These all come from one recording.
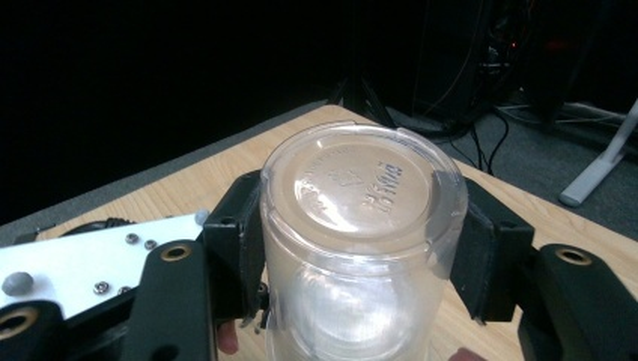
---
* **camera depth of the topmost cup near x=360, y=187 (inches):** 3.2
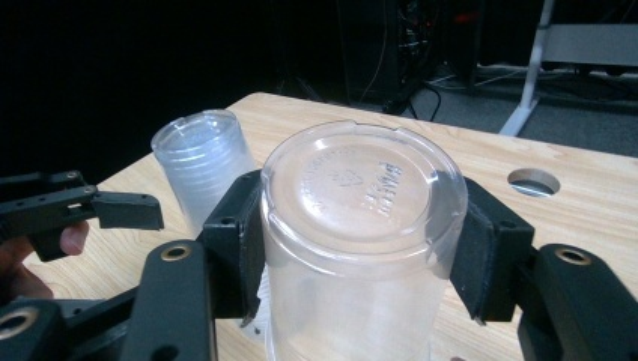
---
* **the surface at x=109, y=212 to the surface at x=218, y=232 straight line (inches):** 6.7
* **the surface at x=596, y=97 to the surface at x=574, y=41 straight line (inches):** 15.7
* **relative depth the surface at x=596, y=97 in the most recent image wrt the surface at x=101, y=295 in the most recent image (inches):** 46.0
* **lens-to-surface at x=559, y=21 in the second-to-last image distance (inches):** 56.6
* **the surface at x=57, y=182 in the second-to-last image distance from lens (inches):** 40.9
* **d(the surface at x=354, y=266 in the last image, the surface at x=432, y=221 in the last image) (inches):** 0.8
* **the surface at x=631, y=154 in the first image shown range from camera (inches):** 56.3
